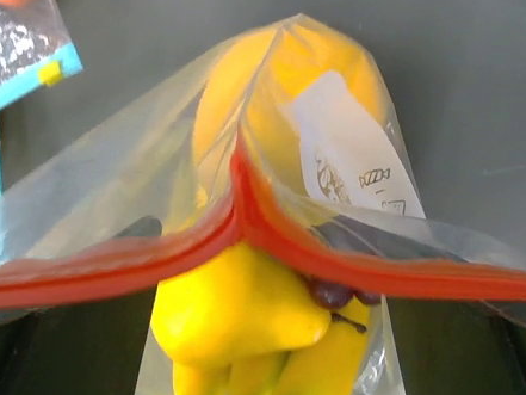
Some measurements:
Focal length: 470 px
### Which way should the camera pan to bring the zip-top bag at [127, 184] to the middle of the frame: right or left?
left

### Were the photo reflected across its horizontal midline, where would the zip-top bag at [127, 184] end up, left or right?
left

